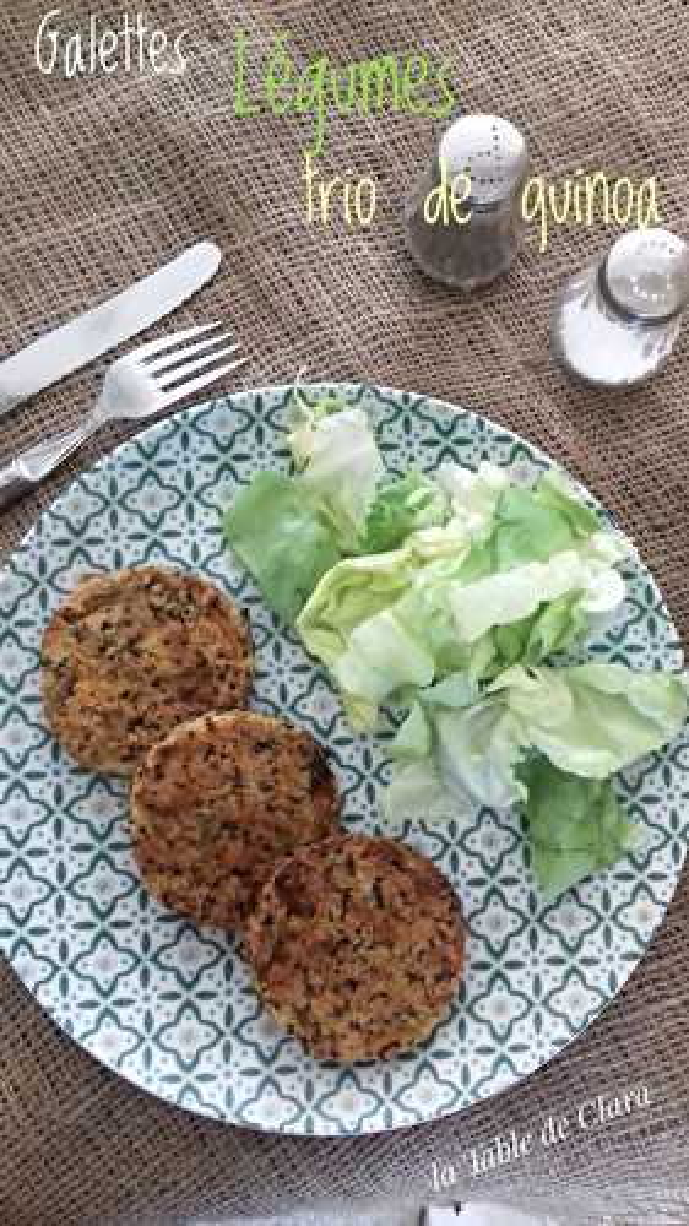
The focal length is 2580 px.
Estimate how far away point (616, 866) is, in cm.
97.8
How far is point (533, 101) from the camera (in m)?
1.081
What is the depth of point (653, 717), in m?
0.967
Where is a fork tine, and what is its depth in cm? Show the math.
Pixel: (197, 383)
Edges: (160, 403), (246, 359)
Size in pixels = √((246 − 160)² + (403 − 359)²) = 97 px
Real size ≈ 3.8 cm
Depth = focal length × real size / size in pixels = 2580 × 3.8 / 97 = 101.1 cm
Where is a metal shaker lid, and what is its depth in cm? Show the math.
Pixel: (486, 155)
Edges: (454, 121), (516, 187)
Size in pixels = √((516 − 454)² + (187 − 121)²) = 91 px
Real size ≈ 3.5 cm
Depth = focal length × real size / size in pixels = 2580 × 3.5 / 91 = 99.2 cm
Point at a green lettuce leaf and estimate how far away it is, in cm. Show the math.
Pixel: (535, 724)
Edges: (393, 756), (685, 700)
Size in pixels = √((685 − 393)² + (756 − 700)²) = 297 px
Real size ≈ 11.1 cm
Depth = focal length × real size / size in pixels = 2580 × 11.1 / 297 = 96.4 cm
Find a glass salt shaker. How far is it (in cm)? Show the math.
Pixel: (469, 204)
Edges: (449, 285), (494, 116)
Size in pixels = √((494 − 449)² + (285 − 116)²) = 175 px
Real size ≈ 6.9 cm
Depth = focal length × real size / size in pixels = 2580 × 6.9 / 175 = 101.7 cm
